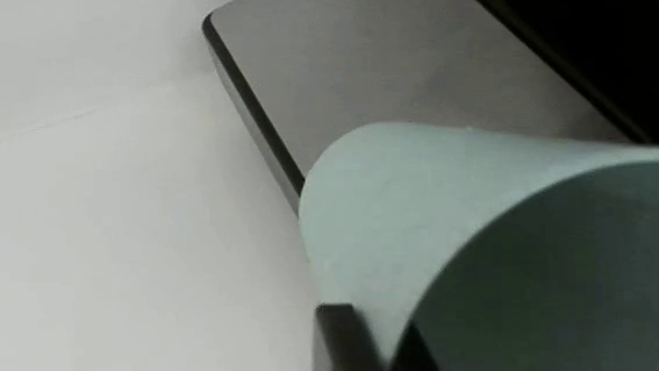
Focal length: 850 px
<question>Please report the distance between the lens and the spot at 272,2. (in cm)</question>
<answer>62.3 centimeters</answer>
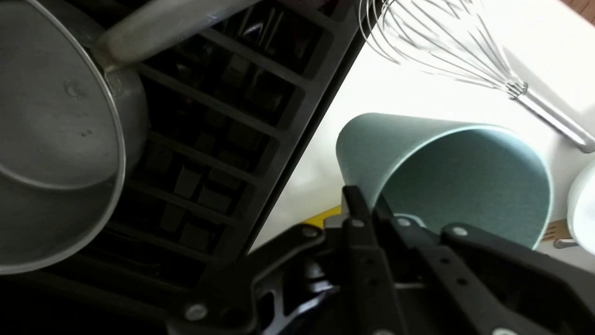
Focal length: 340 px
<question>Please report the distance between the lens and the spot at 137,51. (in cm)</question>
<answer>19.6 centimeters</answer>
